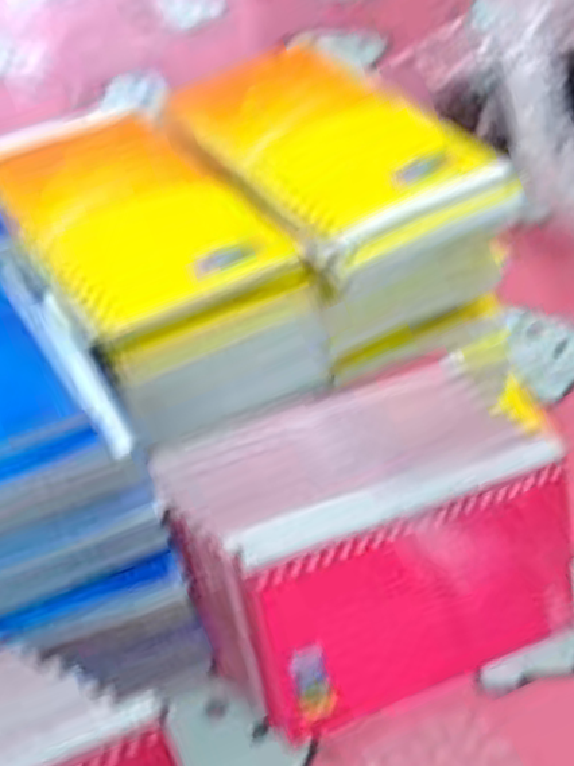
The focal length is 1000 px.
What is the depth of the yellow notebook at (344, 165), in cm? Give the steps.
Opposite edges: (230, 67), (500, 227)
Physical span ≈ 12.7 cm
Span in the image = sqrt((500 - 230)^2 + (227 - 67)^2) = 314 px
Distance from the camera = focal length * physical span / span in the image = 1000 * 12.7 / 314 = 40.4 cm
